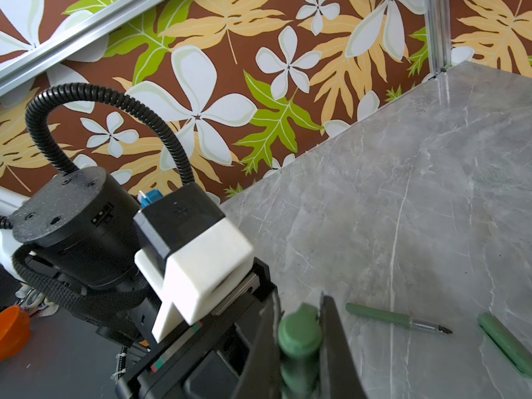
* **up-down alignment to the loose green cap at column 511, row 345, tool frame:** Down: 18 cm
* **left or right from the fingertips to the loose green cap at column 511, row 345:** Right
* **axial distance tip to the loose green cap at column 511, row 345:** 9 cm
